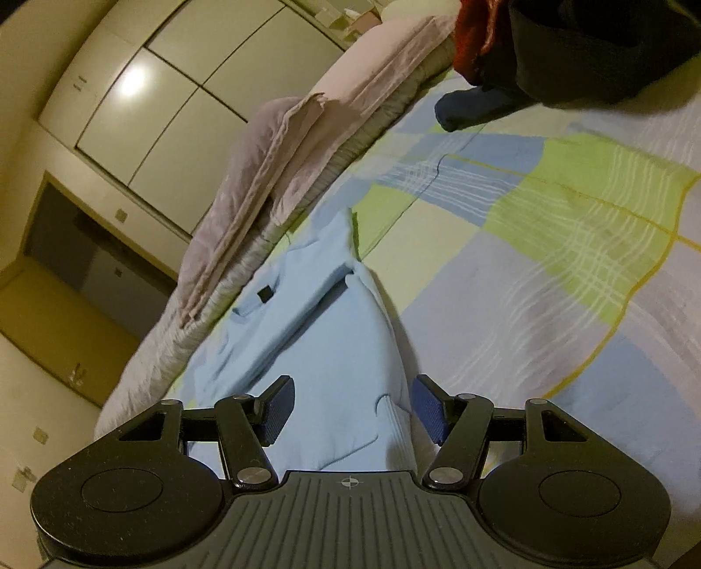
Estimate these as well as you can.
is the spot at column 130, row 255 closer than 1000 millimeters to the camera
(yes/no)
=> No
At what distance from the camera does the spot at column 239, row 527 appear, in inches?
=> 1.6 inches
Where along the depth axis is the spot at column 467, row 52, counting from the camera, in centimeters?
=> 29.6 centimeters
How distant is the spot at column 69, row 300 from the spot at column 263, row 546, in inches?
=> 111.4 inches
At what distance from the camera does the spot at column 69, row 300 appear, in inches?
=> 73.3 inches
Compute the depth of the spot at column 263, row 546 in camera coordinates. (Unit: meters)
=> 0.038 meters
